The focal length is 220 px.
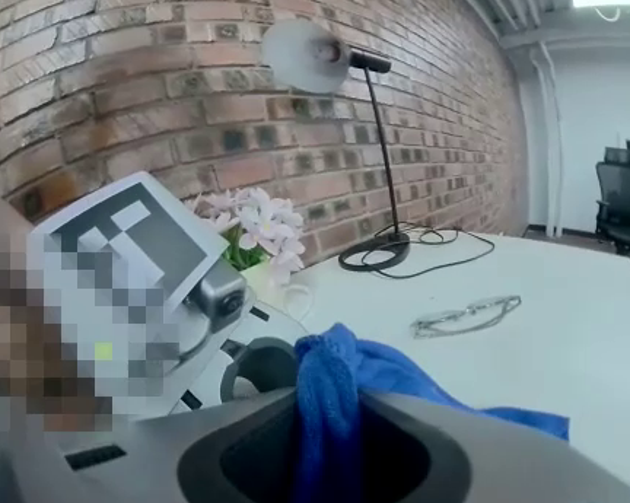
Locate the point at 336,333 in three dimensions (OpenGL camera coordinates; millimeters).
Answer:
(11, -44, -113)

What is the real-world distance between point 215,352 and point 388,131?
69.4 centimetres

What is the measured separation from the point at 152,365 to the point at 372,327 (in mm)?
223

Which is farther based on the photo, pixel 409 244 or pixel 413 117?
pixel 413 117

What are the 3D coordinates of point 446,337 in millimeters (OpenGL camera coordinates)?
(140, -90, -197)

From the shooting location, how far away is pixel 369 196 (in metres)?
0.584

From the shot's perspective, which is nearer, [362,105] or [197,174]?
[197,174]

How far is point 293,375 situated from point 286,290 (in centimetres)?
25.7

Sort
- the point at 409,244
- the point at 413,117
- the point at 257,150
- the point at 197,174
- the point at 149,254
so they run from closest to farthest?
the point at 149,254 < the point at 197,174 < the point at 257,150 < the point at 409,244 < the point at 413,117

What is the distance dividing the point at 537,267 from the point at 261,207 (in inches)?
18.03

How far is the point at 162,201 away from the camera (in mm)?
97

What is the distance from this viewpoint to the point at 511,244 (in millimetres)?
384

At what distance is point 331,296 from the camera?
0.342 m

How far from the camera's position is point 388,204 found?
62.9 cm

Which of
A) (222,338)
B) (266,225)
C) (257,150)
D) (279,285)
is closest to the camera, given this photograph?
(222,338)

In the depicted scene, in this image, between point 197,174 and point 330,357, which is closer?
point 330,357

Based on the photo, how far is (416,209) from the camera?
0.715 m

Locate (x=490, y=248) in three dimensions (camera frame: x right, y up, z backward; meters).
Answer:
(0.373, 0.014, -0.386)

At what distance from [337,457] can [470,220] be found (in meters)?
1.273

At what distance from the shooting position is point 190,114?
1.091 feet

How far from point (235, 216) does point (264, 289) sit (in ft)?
0.385

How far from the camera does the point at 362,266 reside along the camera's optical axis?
1.355 ft

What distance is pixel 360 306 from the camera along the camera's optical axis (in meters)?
0.296
